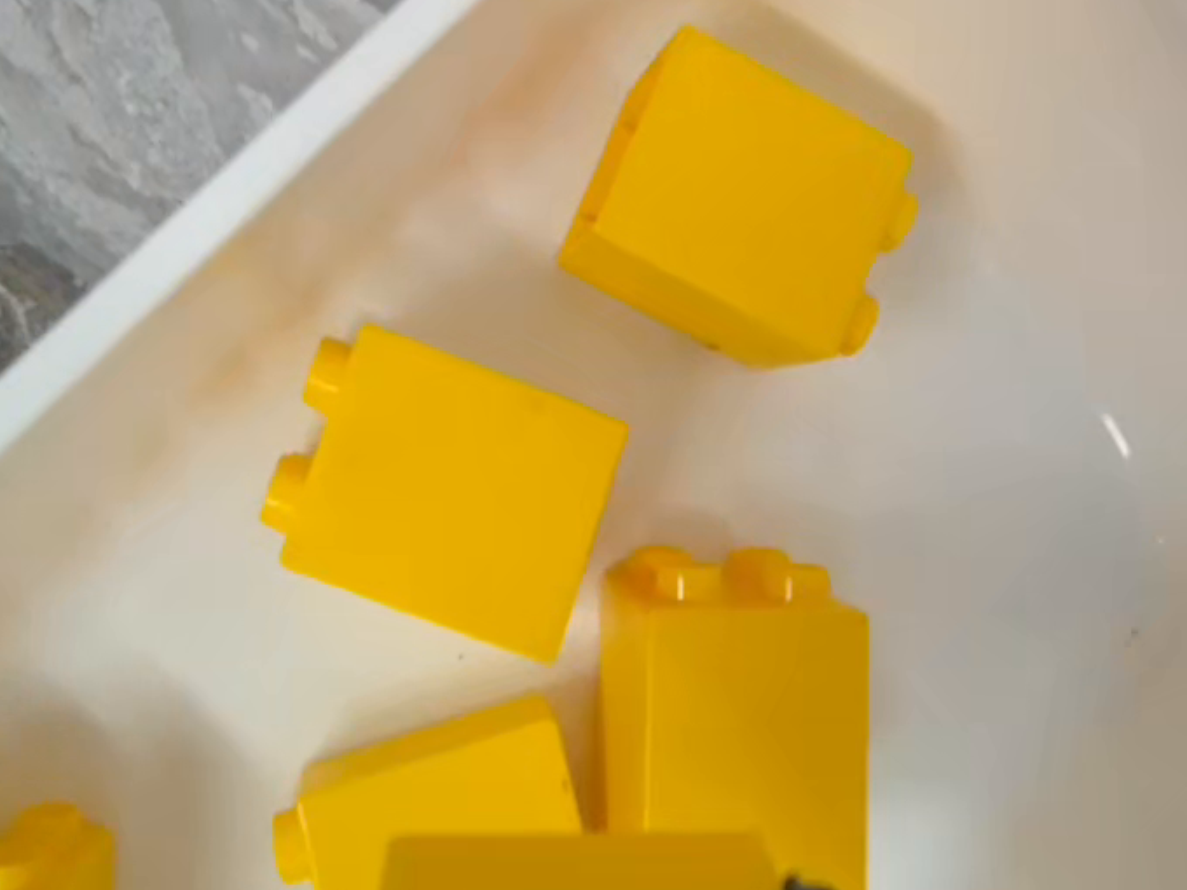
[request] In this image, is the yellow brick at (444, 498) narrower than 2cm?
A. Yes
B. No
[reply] B. No
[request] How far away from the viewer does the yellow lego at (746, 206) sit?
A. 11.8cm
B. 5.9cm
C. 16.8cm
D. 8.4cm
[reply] C. 16.8cm
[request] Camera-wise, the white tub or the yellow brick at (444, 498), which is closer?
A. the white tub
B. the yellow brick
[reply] B. the yellow brick
